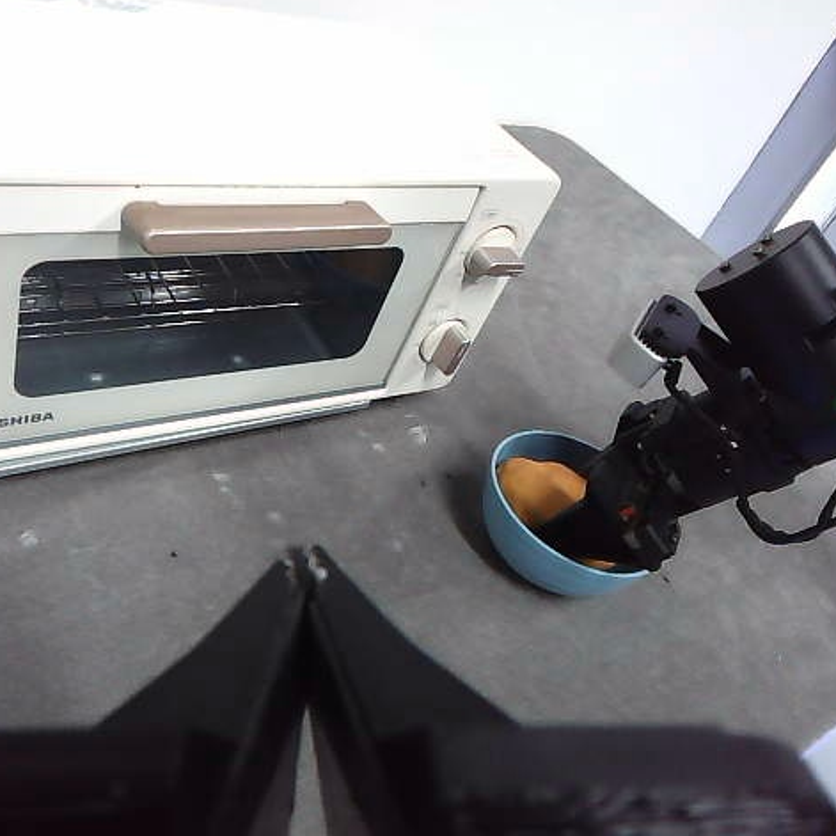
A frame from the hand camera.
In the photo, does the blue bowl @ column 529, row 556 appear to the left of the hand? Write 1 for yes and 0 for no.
0

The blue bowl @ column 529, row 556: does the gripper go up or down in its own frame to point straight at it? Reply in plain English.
Shift down.

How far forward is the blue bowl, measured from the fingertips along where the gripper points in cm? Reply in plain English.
About 32.8 cm along the axis.

